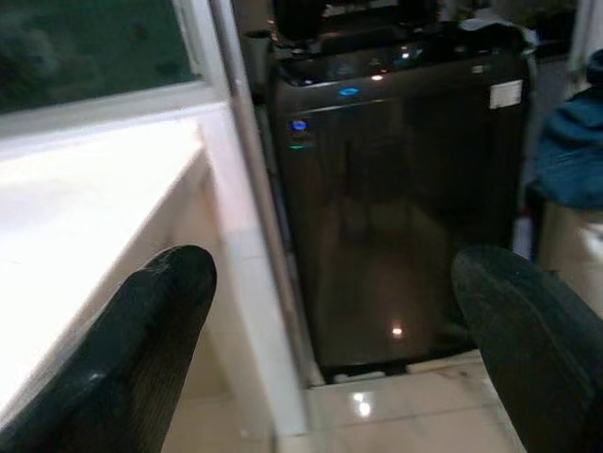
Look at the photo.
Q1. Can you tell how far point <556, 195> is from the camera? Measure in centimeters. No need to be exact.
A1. About 56 centimeters.

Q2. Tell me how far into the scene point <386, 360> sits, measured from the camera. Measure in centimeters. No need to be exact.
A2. About 102 centimeters.

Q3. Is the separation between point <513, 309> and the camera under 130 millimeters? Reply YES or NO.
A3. YES.

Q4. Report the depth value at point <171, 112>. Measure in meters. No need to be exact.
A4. About 0.58 meters.

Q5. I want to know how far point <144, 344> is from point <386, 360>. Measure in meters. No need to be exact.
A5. About 1.05 meters.

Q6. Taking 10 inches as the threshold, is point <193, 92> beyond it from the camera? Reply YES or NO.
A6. YES.

